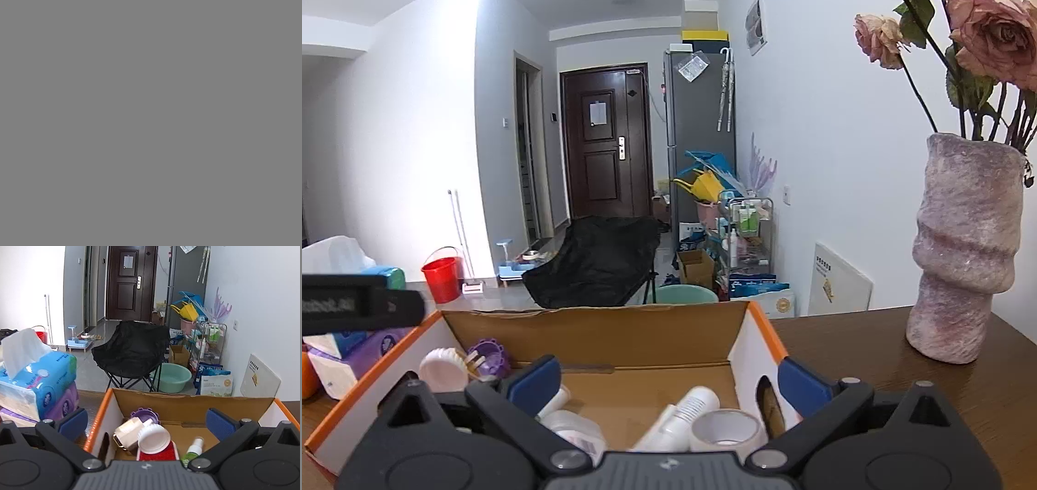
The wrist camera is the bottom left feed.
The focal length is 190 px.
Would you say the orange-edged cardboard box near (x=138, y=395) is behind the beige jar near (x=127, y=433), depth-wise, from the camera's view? yes
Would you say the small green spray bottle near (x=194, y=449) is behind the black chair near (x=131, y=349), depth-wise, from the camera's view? no
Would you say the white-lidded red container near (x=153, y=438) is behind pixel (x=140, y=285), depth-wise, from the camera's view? no
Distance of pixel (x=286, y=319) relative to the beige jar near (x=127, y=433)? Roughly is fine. approximately 109cm
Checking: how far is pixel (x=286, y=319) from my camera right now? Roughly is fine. approximately 85cm
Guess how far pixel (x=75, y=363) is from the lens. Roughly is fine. approximately 32cm
